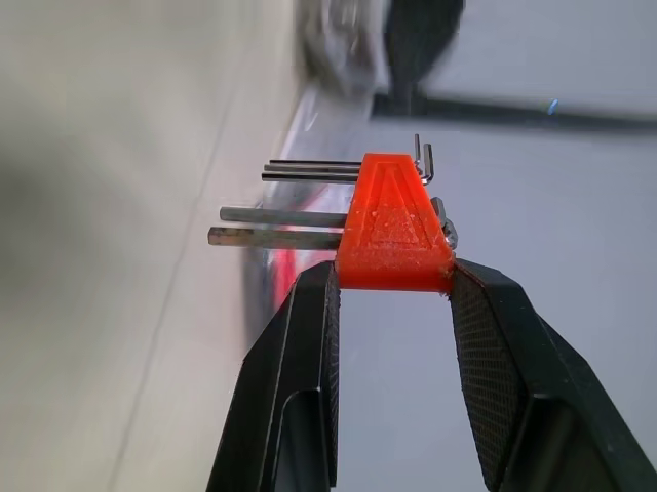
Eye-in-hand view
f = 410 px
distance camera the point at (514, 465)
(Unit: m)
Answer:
About 0.06 m
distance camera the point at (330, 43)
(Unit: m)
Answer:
About 0.41 m
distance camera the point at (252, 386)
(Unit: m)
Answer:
About 0.06 m
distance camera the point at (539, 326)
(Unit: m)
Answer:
About 0.07 m
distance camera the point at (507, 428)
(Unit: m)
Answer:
About 0.06 m
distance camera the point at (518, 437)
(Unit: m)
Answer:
About 0.06 m
